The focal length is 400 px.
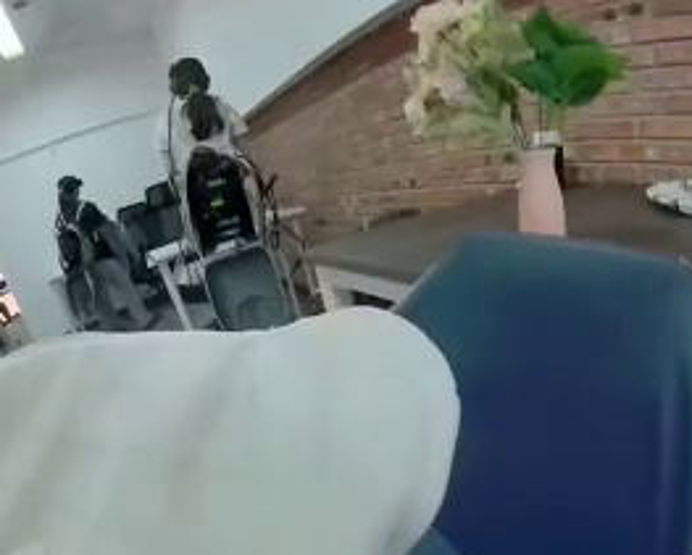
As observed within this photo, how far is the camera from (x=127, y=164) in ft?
13.301

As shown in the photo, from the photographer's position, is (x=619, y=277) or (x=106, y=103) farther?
(x=106, y=103)

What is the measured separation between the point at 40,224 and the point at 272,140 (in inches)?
111.55

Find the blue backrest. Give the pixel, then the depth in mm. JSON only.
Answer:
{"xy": [585, 422], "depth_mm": 262}

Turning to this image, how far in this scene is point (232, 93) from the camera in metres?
2.759

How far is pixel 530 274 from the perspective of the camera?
34.6 cm

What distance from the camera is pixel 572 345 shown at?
0.291m

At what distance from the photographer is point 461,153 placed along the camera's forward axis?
1448 mm

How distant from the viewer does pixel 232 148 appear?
5.144 ft

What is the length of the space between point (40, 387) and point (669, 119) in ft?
4.038

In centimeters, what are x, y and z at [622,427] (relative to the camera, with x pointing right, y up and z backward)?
(19.6, -9.4, -23.3)

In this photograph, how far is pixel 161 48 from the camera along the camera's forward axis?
3.935 m

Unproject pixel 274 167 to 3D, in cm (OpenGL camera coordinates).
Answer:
(-50.1, 80.4, -291.7)

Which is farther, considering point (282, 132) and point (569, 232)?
point (282, 132)

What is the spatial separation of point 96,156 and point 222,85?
1.991 metres

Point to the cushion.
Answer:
(180, 474)

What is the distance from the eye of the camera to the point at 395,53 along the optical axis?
1.554m

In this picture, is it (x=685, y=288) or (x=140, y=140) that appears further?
(x=140, y=140)

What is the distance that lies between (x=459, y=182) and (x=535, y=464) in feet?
4.360
